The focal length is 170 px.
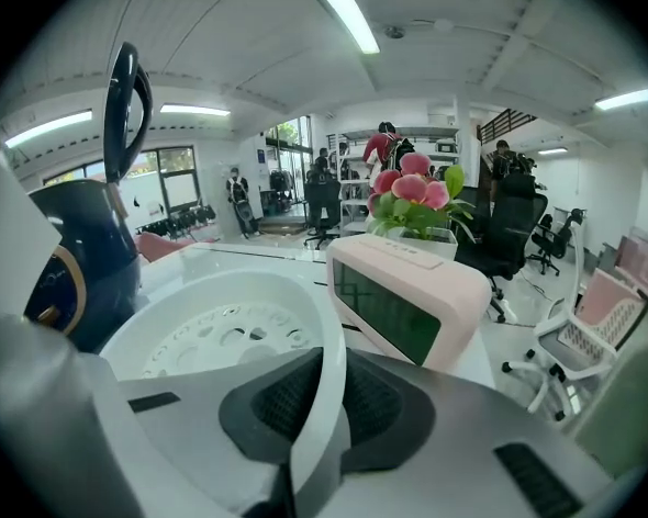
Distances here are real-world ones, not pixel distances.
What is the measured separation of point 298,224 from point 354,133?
2258mm

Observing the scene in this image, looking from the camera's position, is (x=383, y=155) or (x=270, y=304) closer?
(x=270, y=304)

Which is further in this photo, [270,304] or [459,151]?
[459,151]

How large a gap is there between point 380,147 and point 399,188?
5.044 feet

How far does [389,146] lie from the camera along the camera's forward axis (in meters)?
1.263

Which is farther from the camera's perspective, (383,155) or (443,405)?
(383,155)

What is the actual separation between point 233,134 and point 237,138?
0.176 m

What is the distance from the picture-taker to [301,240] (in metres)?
3.082

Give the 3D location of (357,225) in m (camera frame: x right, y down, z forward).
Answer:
(0.656, -0.664, 3.199)

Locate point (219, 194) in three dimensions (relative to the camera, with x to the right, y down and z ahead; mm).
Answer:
(-2539, -1565, 3550)

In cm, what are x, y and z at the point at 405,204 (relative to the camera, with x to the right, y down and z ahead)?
(7.7, -5.2, 14.3)

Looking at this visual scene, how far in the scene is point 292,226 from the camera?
3.831 meters

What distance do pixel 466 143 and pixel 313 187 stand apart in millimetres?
2539

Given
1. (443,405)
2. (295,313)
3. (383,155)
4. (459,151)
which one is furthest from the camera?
(459,151)

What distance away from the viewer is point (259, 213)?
4.829 metres

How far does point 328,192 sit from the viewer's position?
2234 mm

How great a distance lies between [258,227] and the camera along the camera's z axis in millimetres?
4158

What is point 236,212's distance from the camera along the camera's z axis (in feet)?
12.150

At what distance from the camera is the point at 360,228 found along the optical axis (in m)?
2.991

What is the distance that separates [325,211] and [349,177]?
1236 millimetres

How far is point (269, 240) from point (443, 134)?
3686mm

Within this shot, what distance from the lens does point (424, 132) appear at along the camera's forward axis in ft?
6.551

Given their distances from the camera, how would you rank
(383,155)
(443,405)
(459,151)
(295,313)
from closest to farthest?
(443,405) → (295,313) → (383,155) → (459,151)
